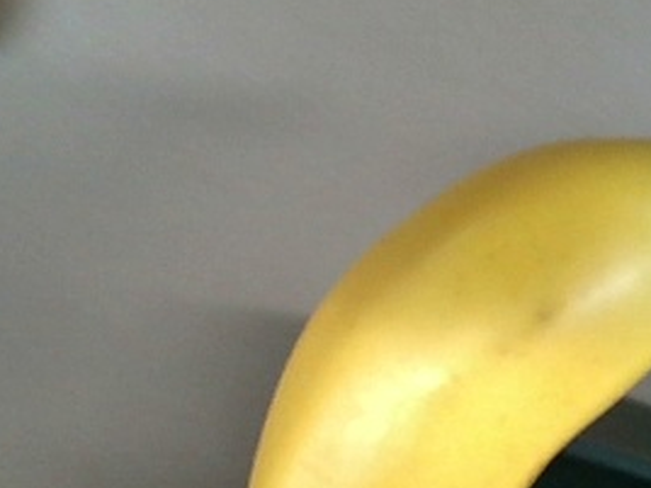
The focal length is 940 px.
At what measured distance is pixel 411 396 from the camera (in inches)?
4.47

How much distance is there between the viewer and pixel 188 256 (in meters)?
0.337

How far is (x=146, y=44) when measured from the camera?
0.326 meters

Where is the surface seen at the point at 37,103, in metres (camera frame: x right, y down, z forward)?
(-0.096, -0.047, 0.331)

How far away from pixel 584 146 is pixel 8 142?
0.842ft

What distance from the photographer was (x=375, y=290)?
0.393 ft

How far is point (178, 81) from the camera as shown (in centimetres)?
32.7

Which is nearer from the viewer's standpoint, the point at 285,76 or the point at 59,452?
the point at 285,76

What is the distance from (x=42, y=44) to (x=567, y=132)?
17.9 cm

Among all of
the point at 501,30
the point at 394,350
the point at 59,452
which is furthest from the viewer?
the point at 59,452

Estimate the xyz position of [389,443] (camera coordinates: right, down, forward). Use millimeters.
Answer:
(8, 25, 114)

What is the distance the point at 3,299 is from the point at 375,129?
5.71 inches

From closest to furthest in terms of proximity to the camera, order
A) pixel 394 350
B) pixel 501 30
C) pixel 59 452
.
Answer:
1. pixel 394 350
2. pixel 501 30
3. pixel 59 452

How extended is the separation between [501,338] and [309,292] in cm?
22.7

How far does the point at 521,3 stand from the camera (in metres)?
0.315

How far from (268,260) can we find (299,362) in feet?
0.696

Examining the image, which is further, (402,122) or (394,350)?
(402,122)

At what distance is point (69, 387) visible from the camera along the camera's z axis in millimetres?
349

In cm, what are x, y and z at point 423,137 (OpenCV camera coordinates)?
(3.4, -3.6, 32.5)

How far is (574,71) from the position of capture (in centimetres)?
31.8

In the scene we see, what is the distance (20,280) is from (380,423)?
255 millimetres

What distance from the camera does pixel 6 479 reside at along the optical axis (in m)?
0.357
